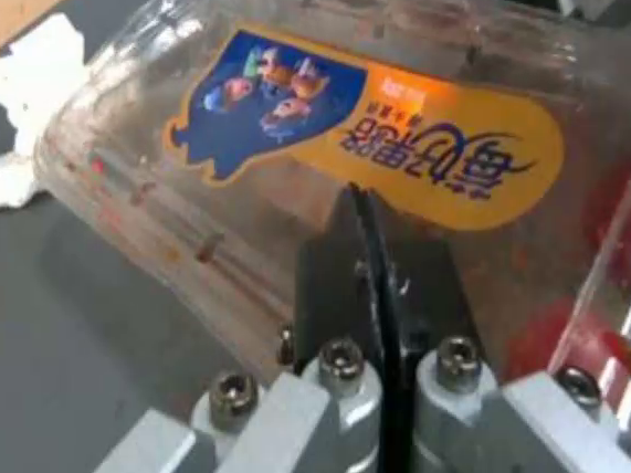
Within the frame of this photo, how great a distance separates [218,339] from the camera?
163 mm

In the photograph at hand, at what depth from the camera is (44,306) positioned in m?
0.190

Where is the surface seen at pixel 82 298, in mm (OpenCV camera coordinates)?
(-82, 16, 187)

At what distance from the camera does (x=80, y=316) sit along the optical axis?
183 millimetres

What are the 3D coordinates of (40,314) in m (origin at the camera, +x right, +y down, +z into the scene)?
(-0.097, 0.021, 0.188)

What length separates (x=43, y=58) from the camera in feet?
0.742

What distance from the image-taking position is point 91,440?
6.09 inches

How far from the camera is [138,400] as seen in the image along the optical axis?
158 millimetres

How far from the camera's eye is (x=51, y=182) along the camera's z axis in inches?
8.19

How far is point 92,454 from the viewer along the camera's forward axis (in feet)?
0.498

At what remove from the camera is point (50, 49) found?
0.228m

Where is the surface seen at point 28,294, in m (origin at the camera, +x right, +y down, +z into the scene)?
(-0.106, 0.016, 0.195)
